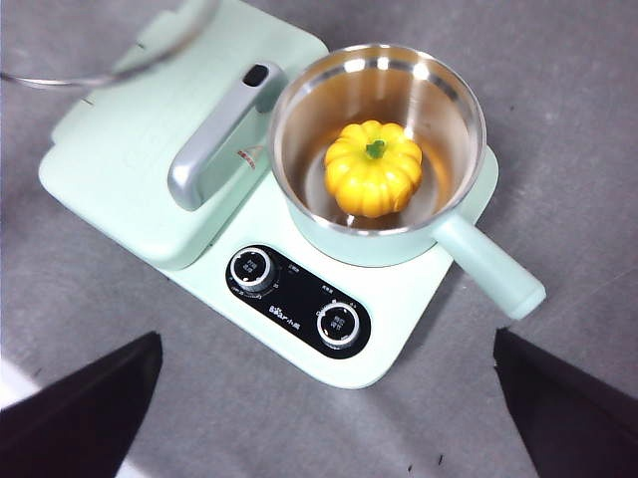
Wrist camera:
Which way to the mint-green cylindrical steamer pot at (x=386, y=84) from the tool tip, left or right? right
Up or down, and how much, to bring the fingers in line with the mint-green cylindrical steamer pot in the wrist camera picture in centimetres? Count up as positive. 5.7
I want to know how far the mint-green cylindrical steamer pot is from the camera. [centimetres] 35.4
